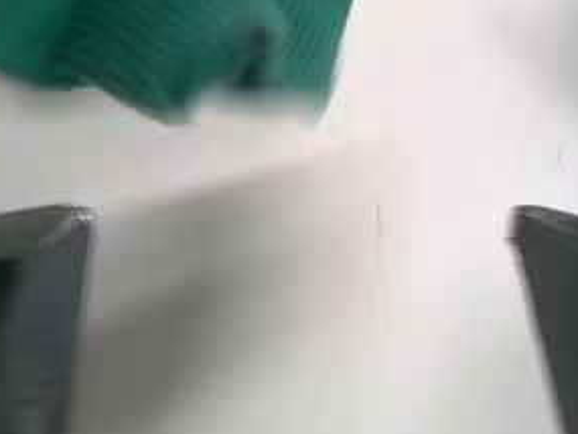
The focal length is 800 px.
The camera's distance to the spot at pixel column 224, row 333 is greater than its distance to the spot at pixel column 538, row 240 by 0.024 m.
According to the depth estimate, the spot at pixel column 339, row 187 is 0.146 m from the camera.
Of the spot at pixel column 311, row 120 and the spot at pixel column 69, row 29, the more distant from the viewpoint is the spot at pixel column 311, row 120.
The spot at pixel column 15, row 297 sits 0.067 m from the camera.
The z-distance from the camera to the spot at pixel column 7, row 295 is 0.067 m.
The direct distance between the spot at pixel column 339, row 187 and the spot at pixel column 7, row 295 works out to 0.087 m.
